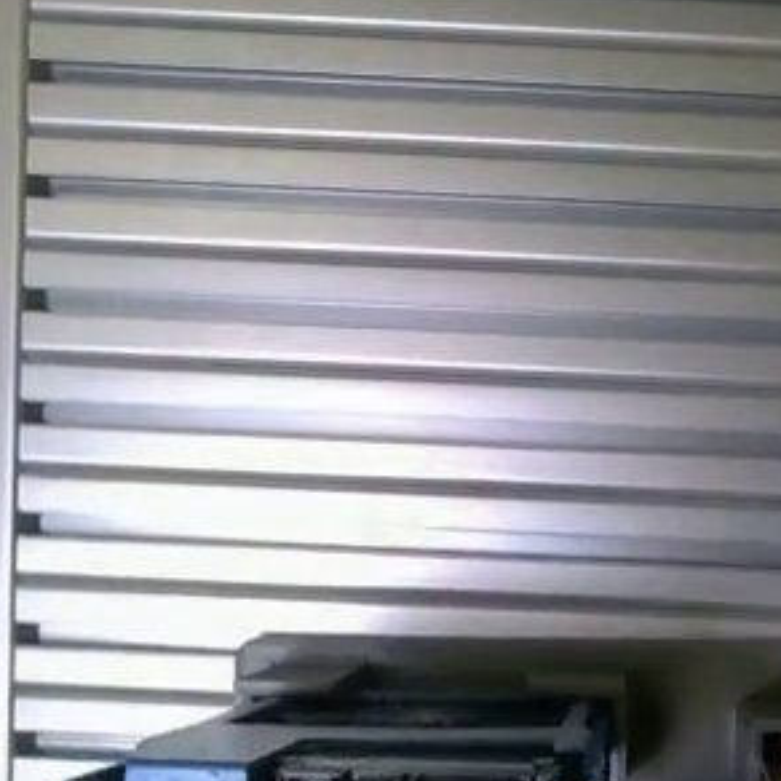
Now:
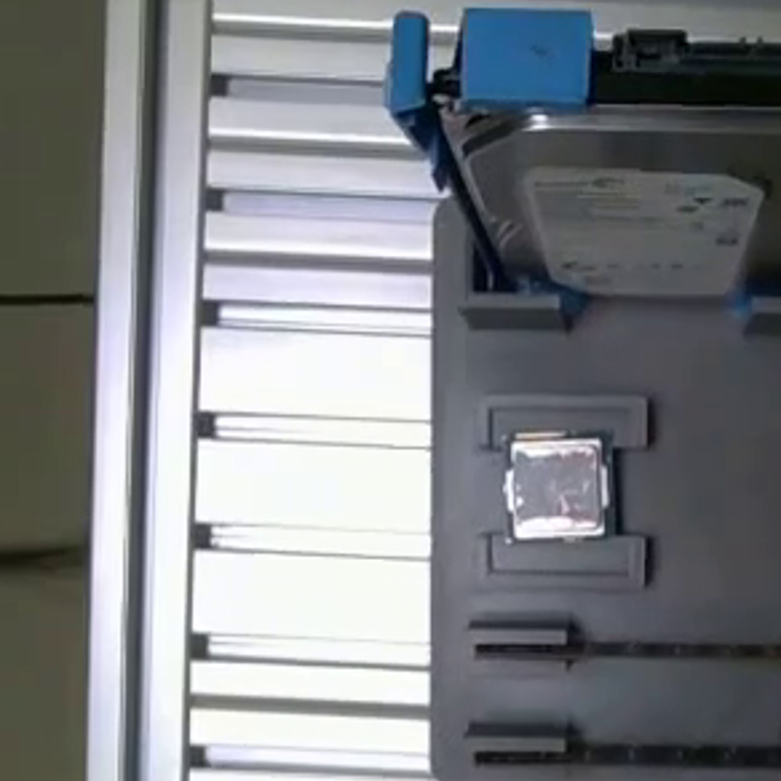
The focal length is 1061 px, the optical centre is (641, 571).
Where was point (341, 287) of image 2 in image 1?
[146, 721]
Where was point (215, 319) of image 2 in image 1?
[25, 750]
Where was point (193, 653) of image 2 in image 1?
out of view
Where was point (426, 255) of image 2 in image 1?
[228, 690]
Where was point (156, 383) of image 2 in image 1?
out of view
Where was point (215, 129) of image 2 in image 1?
[19, 568]
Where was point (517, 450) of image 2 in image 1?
out of view
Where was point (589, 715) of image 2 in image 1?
out of view
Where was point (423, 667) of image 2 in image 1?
out of view
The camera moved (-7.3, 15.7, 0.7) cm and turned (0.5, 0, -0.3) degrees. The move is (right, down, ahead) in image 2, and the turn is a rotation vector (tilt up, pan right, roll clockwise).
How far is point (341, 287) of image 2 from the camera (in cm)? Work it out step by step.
Same point in image 1: (146, 721)
Lens distortion: small
With the camera's turn undone = (146, 721) rotated by (-0.5, 0, 0.3) degrees = (145, 728)
Disparity in y = 728 - 287 = 441 px
Pixels from centre = 728 - 571 = 157 px
Depth = (focal length * move down - pixels from centre * move ahead) / disparity = (1061 * 15.7 - 157 * 0.7) / 441 = (16657.7 - 109.9) / 441 = 16547.8 / 441 = 37.5 cm
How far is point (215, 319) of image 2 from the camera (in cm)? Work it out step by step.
Same point in image 1: (25, 750)
Lens distortion: small
With the camera's turn undone = (25, 750) rotated by (-0.5, 0, 0.3) degrees = (23, 756)
Disparity in y = 756 - 319 = 437 px
Pixels from centre = 756 - 571 = 185 px
Depth = (focal length * move down - pixels from centre * move ahead) / disparity = (1061 * 15.7 - 185 * 0.7) / 437 = (16657.7 - 129.5) / 437 = 16528.2 / 437 = 37.8 cm
